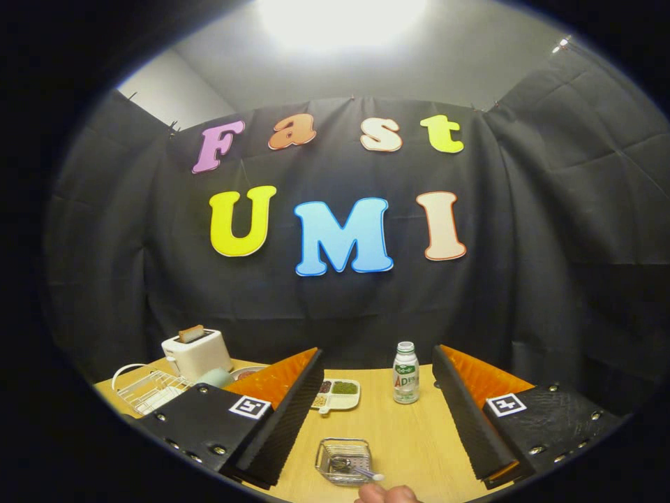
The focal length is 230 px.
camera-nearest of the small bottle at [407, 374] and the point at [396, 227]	the small bottle at [407, 374]
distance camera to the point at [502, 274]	0.69 m
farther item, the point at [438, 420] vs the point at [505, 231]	the point at [505, 231]
